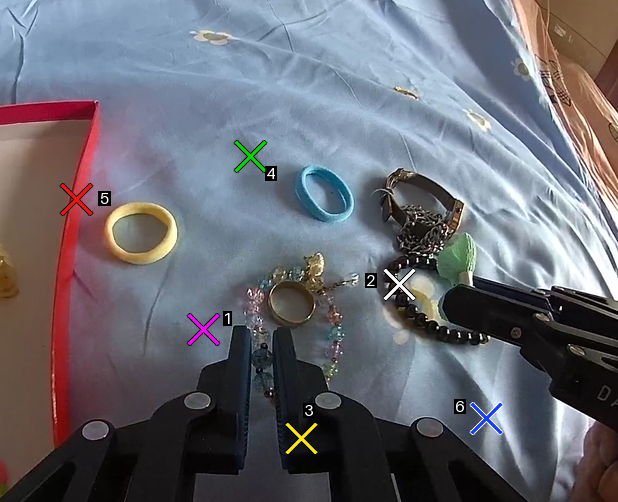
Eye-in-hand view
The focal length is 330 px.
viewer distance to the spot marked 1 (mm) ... 136
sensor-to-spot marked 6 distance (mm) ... 139
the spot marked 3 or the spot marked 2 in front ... spot marked 3
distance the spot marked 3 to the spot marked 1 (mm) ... 79
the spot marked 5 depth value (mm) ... 131
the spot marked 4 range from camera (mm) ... 204
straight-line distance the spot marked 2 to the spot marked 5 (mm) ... 175
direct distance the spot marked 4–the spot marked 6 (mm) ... 207
